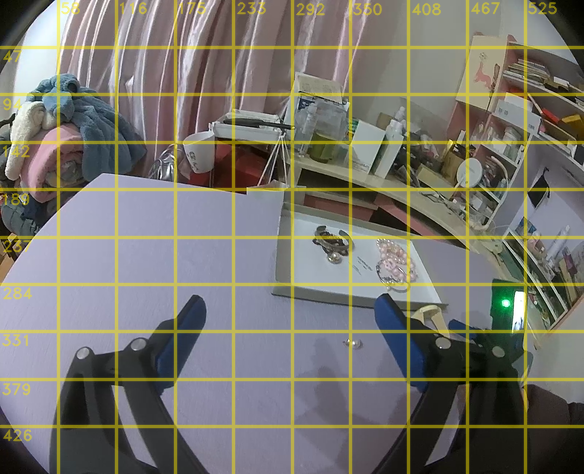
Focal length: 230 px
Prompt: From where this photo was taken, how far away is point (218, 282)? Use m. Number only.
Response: 0.270

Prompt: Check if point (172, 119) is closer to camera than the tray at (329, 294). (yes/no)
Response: No.

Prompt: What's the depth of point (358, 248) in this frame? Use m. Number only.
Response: 0.396

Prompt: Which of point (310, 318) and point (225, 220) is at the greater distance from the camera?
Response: point (225, 220)

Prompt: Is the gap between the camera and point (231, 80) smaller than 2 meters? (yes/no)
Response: Yes.

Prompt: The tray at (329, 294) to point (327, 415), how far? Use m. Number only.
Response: 0.147

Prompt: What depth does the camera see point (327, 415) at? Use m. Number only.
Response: 0.171

